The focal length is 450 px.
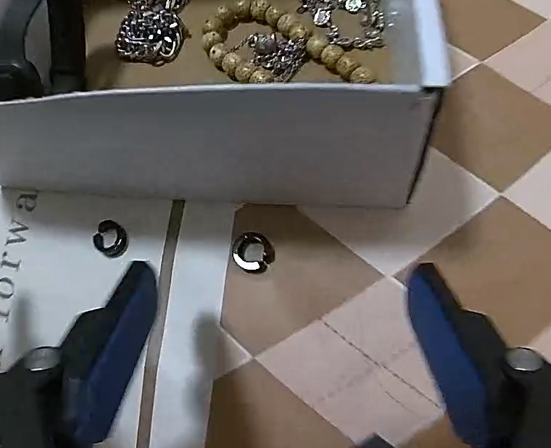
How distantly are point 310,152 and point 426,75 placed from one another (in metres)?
0.041

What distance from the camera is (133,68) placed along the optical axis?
192 mm

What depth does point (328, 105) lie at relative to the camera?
96mm

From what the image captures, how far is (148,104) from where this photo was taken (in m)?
0.102

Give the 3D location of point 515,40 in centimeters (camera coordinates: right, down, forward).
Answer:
(10.8, -7.8, 16.8)

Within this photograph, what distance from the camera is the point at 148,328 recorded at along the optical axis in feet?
0.358

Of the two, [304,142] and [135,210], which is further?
[135,210]

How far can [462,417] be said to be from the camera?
76 mm

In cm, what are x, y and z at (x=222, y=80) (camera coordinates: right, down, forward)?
(-2.2, -6.0, 18.1)

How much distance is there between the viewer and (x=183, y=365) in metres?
0.146

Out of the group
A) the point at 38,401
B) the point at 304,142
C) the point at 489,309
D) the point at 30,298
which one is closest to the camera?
the point at 38,401

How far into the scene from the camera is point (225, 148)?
0.400 feet

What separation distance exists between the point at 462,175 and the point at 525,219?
0.029 m

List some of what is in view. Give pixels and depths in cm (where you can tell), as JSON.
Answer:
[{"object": "checkered cloth", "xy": [539, 167], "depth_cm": 14.8}, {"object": "wooden bead bracelet", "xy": [290, 30]}, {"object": "black ring", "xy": [112, 238]}, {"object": "black watch", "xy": [46, 37]}, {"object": "silver chain", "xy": [151, 26]}, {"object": "white cardboard box", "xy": [177, 135], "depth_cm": 11.6}]

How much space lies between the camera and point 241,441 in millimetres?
135

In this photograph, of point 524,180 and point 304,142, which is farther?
point 524,180

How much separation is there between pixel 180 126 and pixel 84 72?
109mm

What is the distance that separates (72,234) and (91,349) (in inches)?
3.96
